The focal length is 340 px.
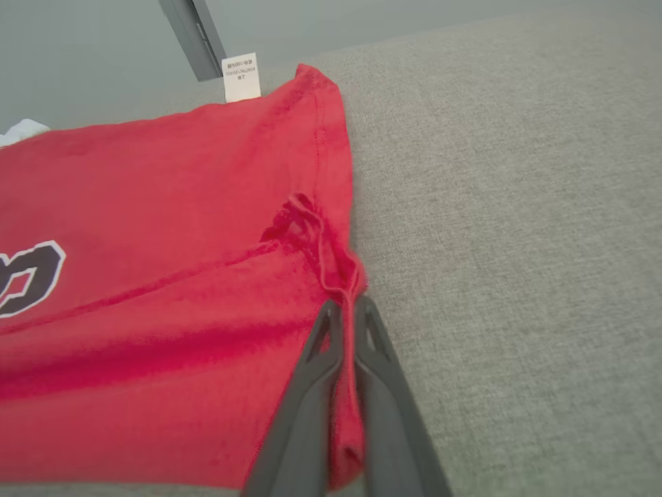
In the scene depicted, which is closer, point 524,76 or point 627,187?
point 627,187

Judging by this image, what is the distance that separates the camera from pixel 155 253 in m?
0.146

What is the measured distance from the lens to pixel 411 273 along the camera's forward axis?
129mm

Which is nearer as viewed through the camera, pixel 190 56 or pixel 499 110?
pixel 499 110

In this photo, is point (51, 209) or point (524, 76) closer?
point (51, 209)

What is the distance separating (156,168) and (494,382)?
0.190m

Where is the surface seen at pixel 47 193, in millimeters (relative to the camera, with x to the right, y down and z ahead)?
(-156, -30, 191)

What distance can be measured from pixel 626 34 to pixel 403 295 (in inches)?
11.00

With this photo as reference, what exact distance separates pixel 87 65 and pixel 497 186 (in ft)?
2.282

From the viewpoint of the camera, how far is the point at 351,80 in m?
0.249

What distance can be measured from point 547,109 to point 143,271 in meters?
0.218

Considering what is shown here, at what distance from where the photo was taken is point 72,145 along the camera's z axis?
222 mm

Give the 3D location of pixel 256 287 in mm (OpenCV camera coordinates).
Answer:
(-26, 14, 121)

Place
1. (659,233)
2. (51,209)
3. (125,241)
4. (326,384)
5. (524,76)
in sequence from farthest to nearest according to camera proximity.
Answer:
(524,76), (51,209), (125,241), (659,233), (326,384)

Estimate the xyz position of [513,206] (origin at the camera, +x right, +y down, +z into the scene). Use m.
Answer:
(0.077, -0.018, 0.143)

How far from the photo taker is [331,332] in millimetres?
86

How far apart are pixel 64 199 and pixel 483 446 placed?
0.222 metres

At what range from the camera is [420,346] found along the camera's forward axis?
0.110m

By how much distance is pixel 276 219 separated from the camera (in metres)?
0.139

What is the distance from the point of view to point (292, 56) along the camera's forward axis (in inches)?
23.08

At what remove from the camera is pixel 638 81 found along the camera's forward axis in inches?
7.69

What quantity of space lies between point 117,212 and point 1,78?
0.667 metres

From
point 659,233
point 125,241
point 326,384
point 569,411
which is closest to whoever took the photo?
point 326,384
